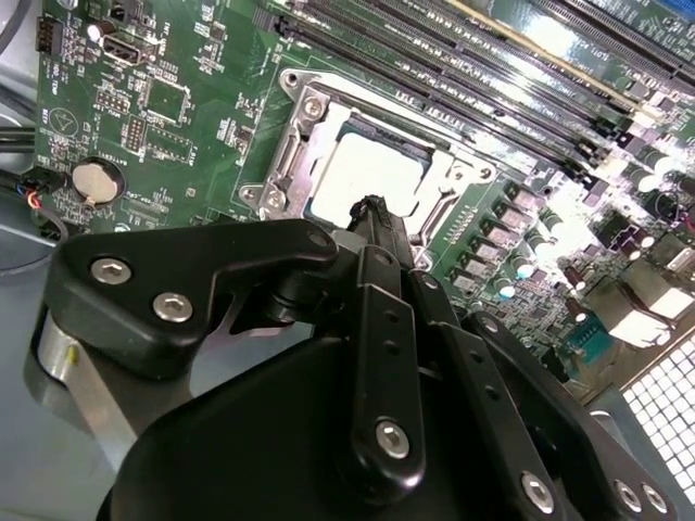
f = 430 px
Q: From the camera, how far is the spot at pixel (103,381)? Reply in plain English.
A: From where the picture was taken, the spot at pixel (103,381) is about 6.8 centimeters away.
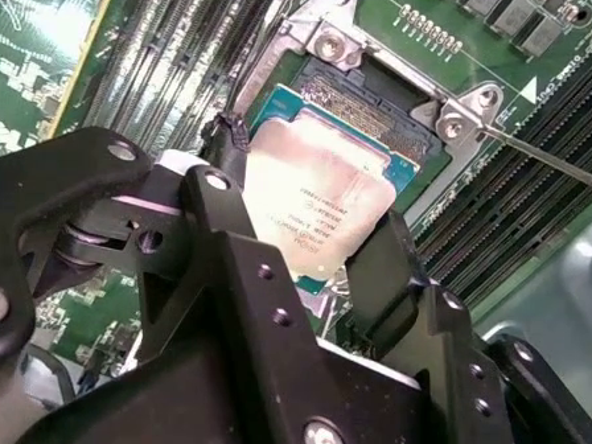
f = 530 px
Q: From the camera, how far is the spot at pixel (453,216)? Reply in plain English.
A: From where the picture was taken, the spot at pixel (453,216) is about 18.8 centimeters away.
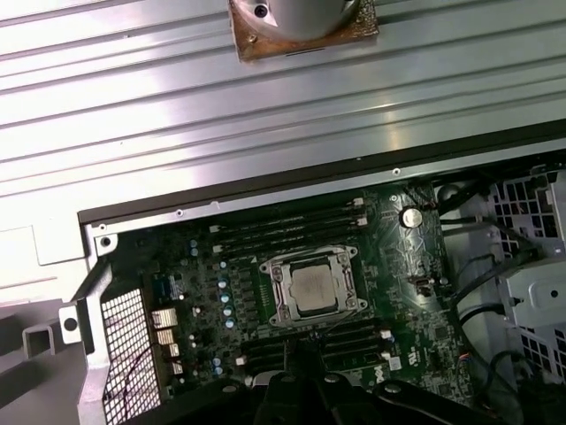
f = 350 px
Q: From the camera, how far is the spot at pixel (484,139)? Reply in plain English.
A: From where the picture was taken, the spot at pixel (484,139) is about 22.1 centimeters away.
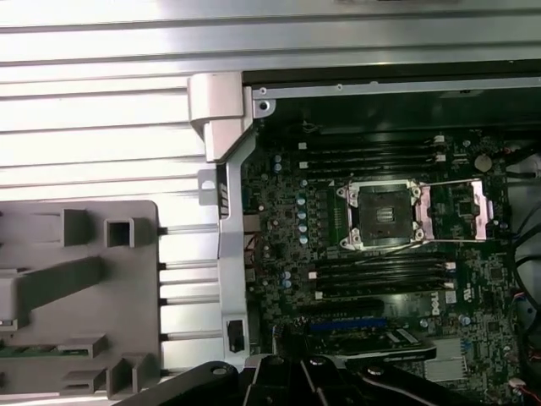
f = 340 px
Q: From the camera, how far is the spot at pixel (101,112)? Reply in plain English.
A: From where the picture was taken, the spot at pixel (101,112) is about 38.0 centimeters away.
